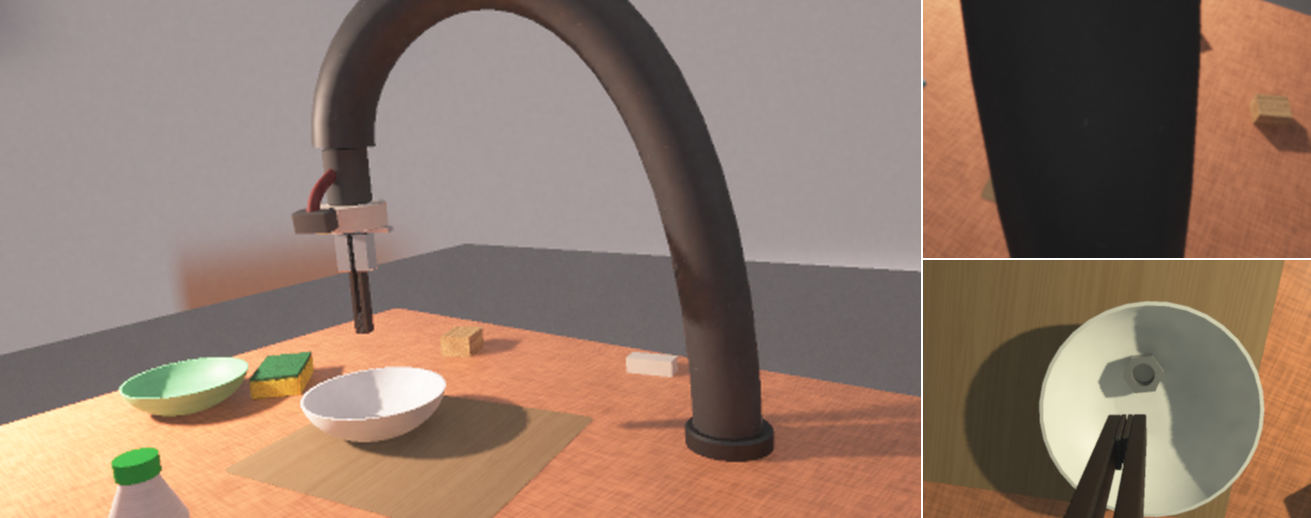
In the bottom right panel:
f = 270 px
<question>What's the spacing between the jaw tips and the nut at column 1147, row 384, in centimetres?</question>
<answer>about 12 centimetres</answer>
